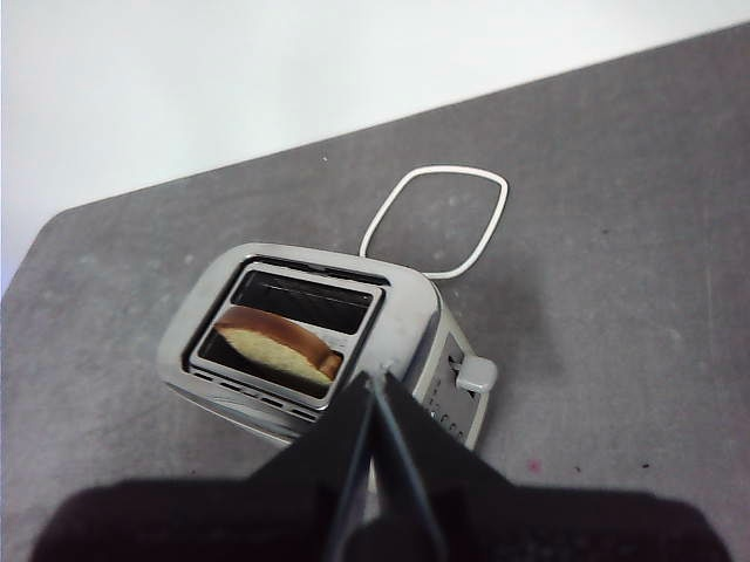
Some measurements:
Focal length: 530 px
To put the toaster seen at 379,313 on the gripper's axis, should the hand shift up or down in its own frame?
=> Down
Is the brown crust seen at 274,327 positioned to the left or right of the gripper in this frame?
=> Left
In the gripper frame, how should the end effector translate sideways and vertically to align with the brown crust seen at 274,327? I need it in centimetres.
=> Left by 7.7 centimetres; down by 9.5 centimetres
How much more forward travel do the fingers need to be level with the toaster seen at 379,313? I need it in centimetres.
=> 24.9 centimetres
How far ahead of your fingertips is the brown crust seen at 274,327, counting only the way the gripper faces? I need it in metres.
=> 0.222 metres
